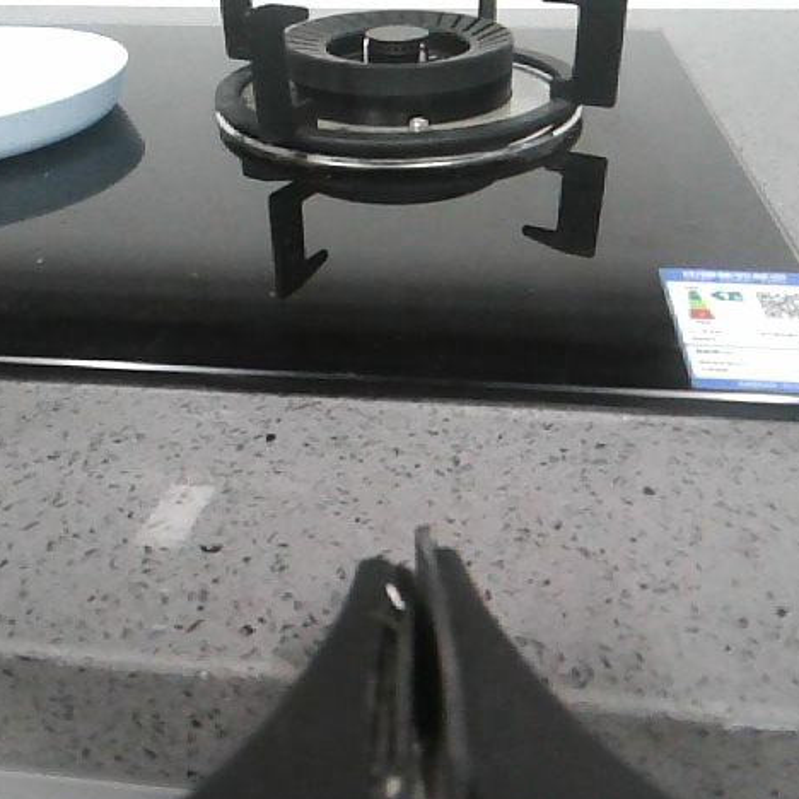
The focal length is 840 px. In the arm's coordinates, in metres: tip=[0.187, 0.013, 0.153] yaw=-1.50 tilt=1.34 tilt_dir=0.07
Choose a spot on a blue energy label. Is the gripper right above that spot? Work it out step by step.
Blue energy label: pixel (769, 332)
Where the gripper would land: (426, 787)
Gap right in the picture ≈ 0.100 m
Gap up in the picture ≈ 0.126 m
Picture right, in the arm's axes = (cos(yaw), sin(yaw)) = (cos(-1.50), sin(-1.50)) = (0.071, -0.997)
Picture up, in the arm's axes = (-sin(yaw), cos(yaw)) = (0.997, 0.071)
Move = gap right × picture right + gap up × picture up = 0.100 × (0.071, -0.997) + 0.126 × (0.997, 0.071) = (0.133, -0.091) m
Target = tip + move = (0.187, 0.013) + (0.133, -0.091) = (0.320, -0.078) m
Distance to move = √(0.133² + (-0.091)²) = 0.161 m
Lined up (within 0.02 m)? 0.161 ≥ 0.02, so no
